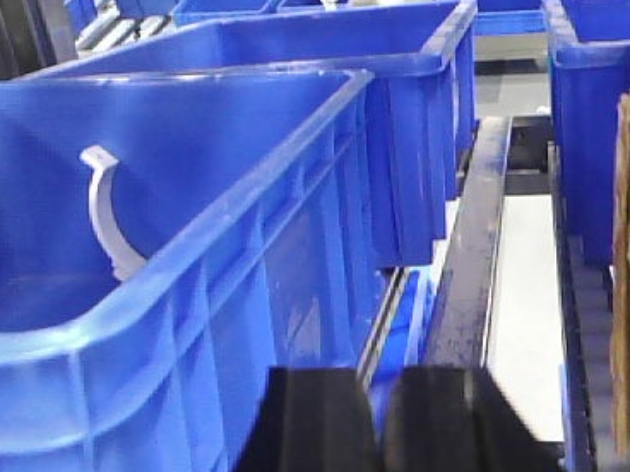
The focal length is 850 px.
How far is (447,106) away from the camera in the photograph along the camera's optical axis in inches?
27.99

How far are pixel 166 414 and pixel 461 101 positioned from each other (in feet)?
2.097

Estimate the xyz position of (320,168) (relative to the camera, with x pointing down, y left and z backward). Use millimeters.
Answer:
(-35, -3, -443)

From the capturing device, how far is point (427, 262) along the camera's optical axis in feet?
2.190

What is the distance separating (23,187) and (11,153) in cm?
2.8

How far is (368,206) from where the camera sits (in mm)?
568

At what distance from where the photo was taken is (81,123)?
25.34 inches

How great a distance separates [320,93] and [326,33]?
0.443m

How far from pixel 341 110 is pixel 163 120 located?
21.2 cm

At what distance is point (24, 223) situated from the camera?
0.681 meters

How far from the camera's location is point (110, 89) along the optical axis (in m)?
0.630

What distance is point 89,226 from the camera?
0.675m

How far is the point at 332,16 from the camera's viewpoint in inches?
39.20

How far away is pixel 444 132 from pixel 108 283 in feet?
0.962

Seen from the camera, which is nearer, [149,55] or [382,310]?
[382,310]

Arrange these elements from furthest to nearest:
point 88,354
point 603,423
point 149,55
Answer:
point 149,55 → point 603,423 → point 88,354

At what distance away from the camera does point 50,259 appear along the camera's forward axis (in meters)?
0.692

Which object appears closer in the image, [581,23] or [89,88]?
[89,88]

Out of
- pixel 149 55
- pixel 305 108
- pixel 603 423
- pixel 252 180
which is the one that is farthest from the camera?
pixel 149 55

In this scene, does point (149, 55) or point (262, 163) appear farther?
point (149, 55)

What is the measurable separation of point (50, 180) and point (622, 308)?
478 mm

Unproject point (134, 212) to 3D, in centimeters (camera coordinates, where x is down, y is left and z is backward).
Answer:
(-1.8, 13.7, -66.2)

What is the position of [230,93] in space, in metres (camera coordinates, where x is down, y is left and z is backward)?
(-0.102, 0.060, -0.610)
